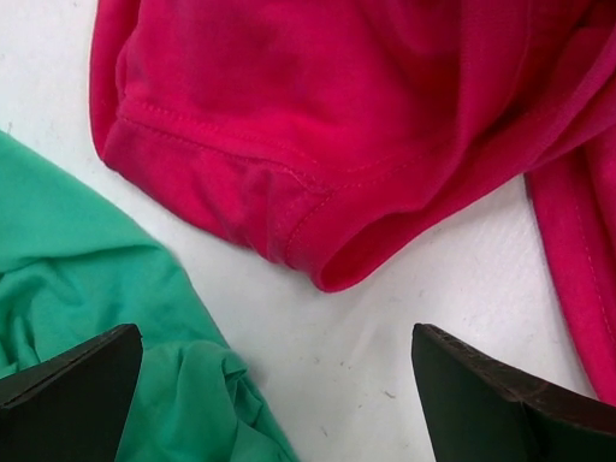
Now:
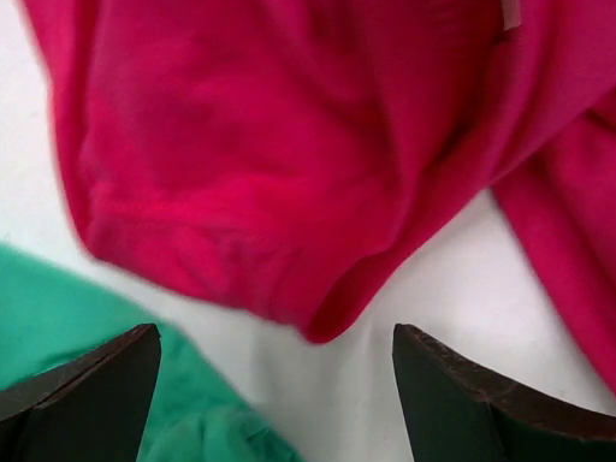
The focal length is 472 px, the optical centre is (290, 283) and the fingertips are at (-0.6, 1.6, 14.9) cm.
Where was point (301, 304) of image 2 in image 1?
[319, 247]
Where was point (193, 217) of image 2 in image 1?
[223, 141]
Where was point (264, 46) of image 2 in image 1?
out of view
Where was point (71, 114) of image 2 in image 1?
[122, 8]
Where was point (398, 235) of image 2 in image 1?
[434, 198]
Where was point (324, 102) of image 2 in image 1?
[388, 54]
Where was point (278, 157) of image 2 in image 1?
[328, 100]
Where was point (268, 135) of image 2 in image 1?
[324, 75]
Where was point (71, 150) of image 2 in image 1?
[112, 45]
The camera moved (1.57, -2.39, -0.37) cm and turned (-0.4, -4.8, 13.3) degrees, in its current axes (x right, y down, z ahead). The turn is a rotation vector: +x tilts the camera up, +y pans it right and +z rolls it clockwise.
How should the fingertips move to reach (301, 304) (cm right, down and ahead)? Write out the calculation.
In image 1: (319, 247)
Lens distortion: small
Corrected for the turn = (319, 247) rotated by (0.4, 4.8, -13.3) degrees = (349, 233)
Disparity in y = 233 - 304 = -71 px
Pixels from centre = 233 - 283 = -50 px
Depth = (focal length * move down - pixels from centre * move ahead) / disparity = (472 * (-2.39) - (-50) * (-0.37)) / (-71) = (-1128.08 - 18.5) / (-71) = -1146.58 / (-71) = 16.1 cm
Right of the camera = (x - centre x) * depth / focal length = (301 - 290) * 16.1 / 472 = 0.4 cm
Down from the camera = (y - centre y) * depth / focal length = (304 - 283) * 16.1 / 472 = 0.7 cm
Offset = (right, down, depth) - fingertips = (0.4, 0.7, 16.1) - (-0.6, 1.6, 14.9) = (1.0, -0.9, 1.2) cm
Between the fingers? maybe
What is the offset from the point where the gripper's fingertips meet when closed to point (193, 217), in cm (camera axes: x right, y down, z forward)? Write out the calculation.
In image 1: (223, 141)
Lens distortion: small
Corrected for the turn = (223, 141) rotated by (0.4, 4.8, -13.3) degrees = (232, 154)
Disparity in y = 154 - 217 = -63 px
Pixels from centre = 154 - 283 = -129 px
Depth = (focal length * move down - pixels from centre * move ahead) / disparity = (472 * (-2.39) - (-129) * (-0.37)) / (-63) = (-1128.08 - 47.73) / (-63) = -1175.81 / (-63) = 18.7 cm
Right of the camera = (x - centre x) * depth / focal length = (193 - 290) * 18.7 / 472 = -3.8 cm
Down from the camera = (y - centre y) * depth / focal length = (217 - 283) * 18.7 / 472 = -2.6 cm
Offset = (right, down, depth) - fingertips = (-3.8, -2.6, 18.7) - (-0.6, 1.6, 14.9) = (-3.2, -4.2, 3.8) cm
Between the fingers? no
